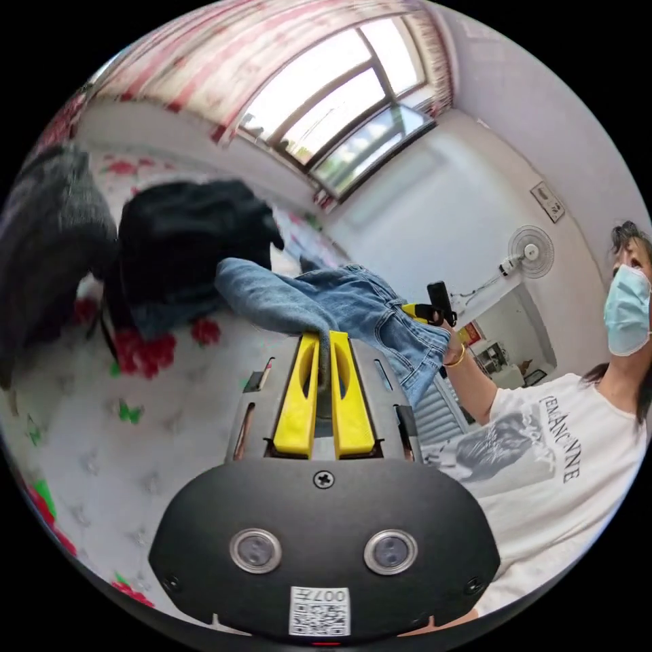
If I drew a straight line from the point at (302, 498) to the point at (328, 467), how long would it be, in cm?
1.2 cm
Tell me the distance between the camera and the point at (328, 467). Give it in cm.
4.9 cm
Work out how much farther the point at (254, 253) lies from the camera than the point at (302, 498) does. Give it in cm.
29.8 cm
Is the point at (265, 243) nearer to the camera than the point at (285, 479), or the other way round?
The point at (285, 479)
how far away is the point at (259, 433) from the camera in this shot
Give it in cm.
6.3 cm
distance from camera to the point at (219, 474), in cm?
4.4 cm
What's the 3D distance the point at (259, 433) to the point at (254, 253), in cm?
35.5 cm
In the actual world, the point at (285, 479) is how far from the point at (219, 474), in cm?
2.2 cm
